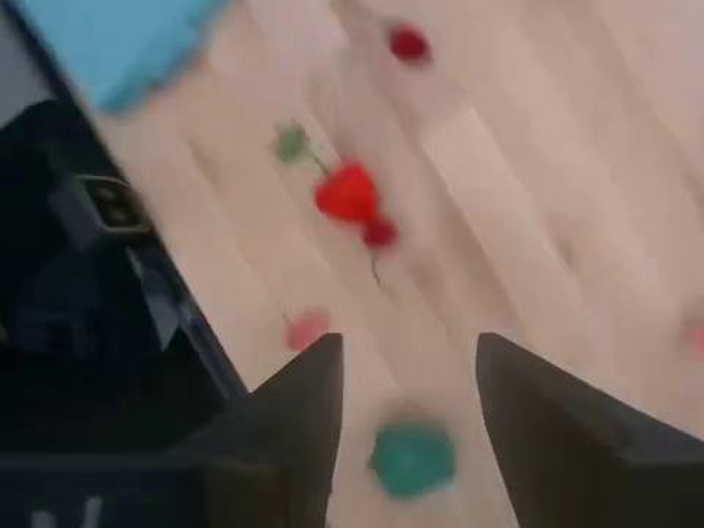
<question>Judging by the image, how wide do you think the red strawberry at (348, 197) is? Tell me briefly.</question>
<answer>My estimate is 3.9 centimetres.</answer>
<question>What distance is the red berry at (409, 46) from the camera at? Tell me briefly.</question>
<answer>I'd say 31.6 centimetres.</answer>
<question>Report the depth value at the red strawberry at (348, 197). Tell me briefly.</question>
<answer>It's 30.3 centimetres away.</answer>
